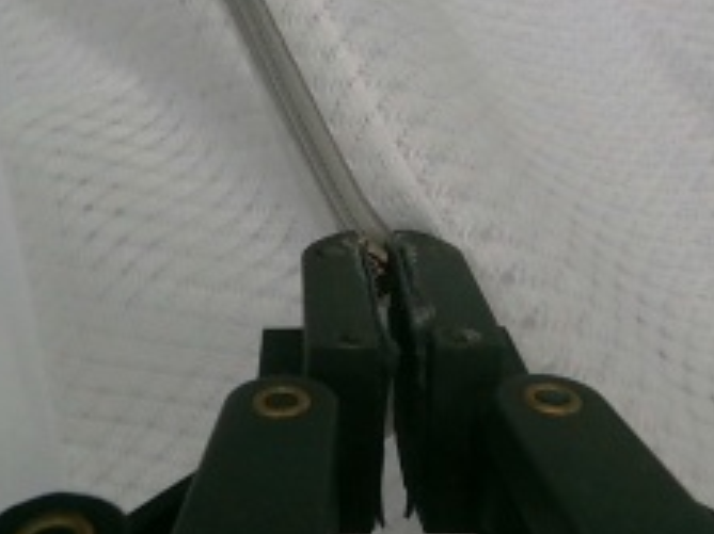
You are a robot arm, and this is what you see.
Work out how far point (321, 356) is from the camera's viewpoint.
~7.7 centimetres
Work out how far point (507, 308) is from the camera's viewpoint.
~12.3 centimetres
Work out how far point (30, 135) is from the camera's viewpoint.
~16.9 centimetres
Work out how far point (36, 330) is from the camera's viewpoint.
~15.4 centimetres
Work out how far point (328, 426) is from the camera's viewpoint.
~6.7 centimetres
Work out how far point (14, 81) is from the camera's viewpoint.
~18.1 centimetres
